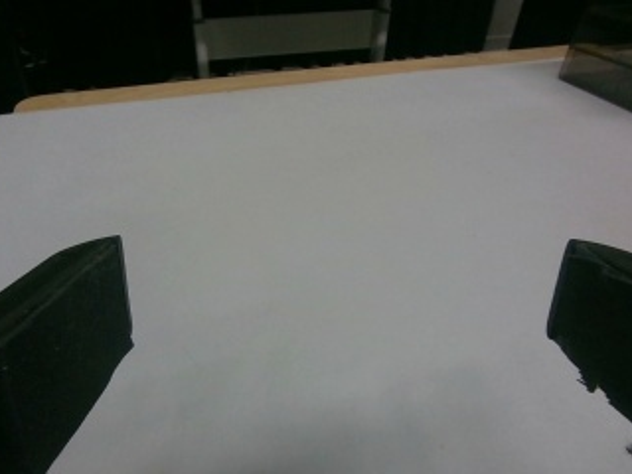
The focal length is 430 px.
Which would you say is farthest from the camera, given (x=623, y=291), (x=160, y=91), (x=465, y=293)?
(x=160, y=91)

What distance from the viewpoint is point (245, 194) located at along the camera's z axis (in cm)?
28.2

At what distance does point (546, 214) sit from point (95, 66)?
181.4 centimetres

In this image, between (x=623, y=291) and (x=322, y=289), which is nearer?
(x=623, y=291)

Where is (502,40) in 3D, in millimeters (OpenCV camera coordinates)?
(905, -956, 2111)

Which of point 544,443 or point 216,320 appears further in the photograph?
point 216,320

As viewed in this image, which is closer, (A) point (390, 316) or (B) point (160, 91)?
(A) point (390, 316)

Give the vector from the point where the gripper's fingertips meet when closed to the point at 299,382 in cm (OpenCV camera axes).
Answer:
(-1.2, 5.3, 6.4)

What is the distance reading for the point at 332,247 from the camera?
9.62 inches

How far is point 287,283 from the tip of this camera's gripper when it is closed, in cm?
11.0

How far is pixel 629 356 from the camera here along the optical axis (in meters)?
0.07

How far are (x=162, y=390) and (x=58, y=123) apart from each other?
0.940 ft

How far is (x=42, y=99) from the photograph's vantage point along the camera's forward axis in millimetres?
421

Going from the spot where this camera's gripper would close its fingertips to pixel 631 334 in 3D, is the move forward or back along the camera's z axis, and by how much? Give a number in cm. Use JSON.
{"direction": "back", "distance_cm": 4.2}

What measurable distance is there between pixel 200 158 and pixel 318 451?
22.7 cm

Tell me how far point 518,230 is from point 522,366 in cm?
10.2

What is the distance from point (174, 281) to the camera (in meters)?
0.22

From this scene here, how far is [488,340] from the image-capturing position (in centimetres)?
19.8

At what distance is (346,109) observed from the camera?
395mm

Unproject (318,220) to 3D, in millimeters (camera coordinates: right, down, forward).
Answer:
(1, -10, 263)

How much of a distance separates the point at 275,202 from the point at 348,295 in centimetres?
9.0

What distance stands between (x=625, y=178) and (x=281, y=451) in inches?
12.26

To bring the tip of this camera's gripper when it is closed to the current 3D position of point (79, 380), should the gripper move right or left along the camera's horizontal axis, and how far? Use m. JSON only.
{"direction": "left", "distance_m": 0.045}

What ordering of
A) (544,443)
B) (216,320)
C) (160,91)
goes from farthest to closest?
(160,91) → (216,320) → (544,443)

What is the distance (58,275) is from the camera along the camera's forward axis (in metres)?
0.07

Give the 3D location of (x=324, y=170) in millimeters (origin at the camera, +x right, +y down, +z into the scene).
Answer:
(6, -47, 309)

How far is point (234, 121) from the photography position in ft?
1.20
